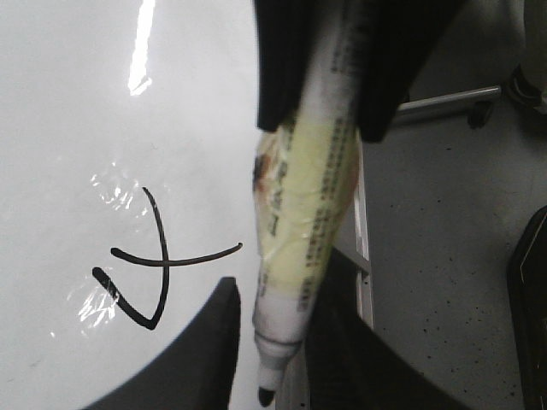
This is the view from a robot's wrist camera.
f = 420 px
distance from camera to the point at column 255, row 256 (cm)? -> 25.7 cm, roughly.
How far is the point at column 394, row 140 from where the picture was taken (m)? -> The camera is 1.192 m from the point at column 394, row 140.
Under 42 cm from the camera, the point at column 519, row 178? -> No
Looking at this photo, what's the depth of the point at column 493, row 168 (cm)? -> Close to 106.0 cm.
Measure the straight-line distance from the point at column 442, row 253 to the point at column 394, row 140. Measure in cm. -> Straight line: 34.0 cm.
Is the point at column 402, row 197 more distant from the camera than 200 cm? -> No
